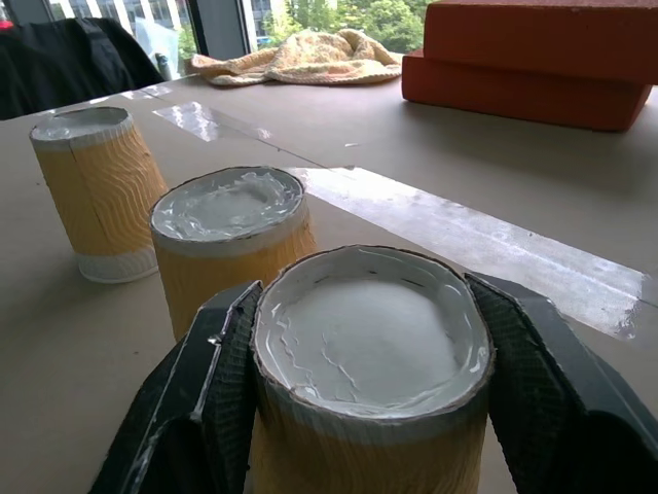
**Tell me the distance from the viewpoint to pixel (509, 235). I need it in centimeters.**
Roughly 24.3 cm from the viewpoint.

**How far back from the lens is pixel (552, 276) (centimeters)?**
21.0 cm or so.

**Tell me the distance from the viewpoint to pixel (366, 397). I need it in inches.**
Roughly 2.8 in from the viewpoint.

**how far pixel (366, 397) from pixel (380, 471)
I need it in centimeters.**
That's roughly 1.3 cm.

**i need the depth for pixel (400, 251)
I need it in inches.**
About 4.0 in from the camera.

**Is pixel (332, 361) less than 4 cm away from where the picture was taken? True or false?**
false

